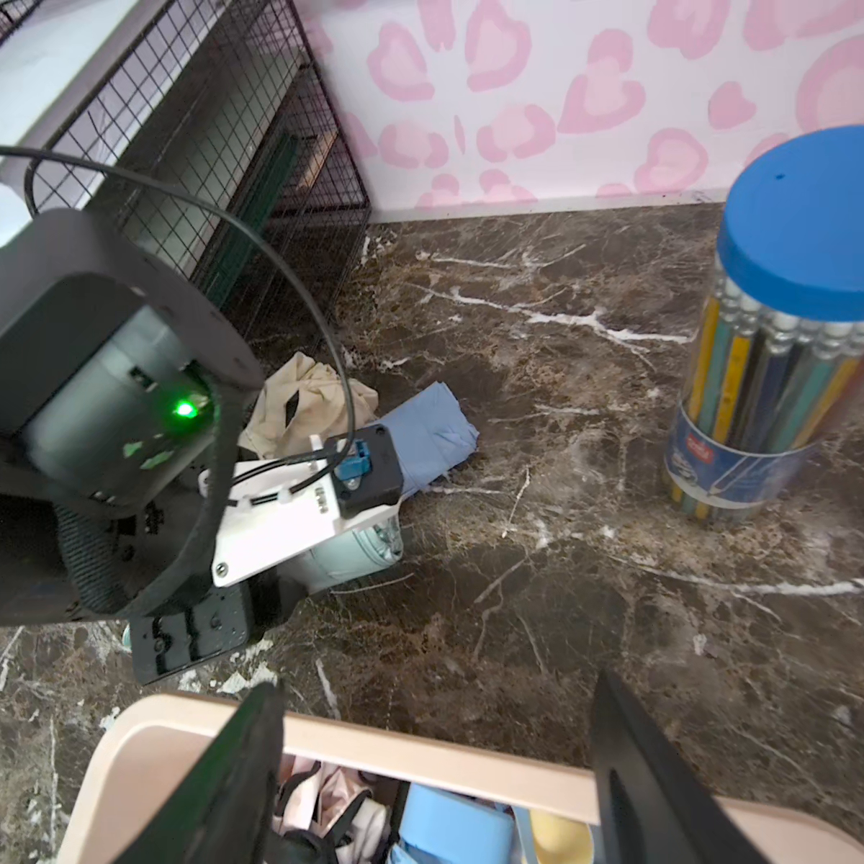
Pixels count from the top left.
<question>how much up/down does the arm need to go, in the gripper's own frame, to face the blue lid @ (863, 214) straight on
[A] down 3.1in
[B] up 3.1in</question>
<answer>B</answer>
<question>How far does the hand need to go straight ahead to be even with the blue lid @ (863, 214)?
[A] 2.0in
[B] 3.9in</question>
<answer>B</answer>
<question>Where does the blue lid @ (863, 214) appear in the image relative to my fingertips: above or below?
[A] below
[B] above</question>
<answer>B</answer>
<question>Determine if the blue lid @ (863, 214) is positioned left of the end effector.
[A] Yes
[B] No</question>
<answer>B</answer>
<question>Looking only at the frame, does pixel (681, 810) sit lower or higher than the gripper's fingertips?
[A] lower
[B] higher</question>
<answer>A</answer>
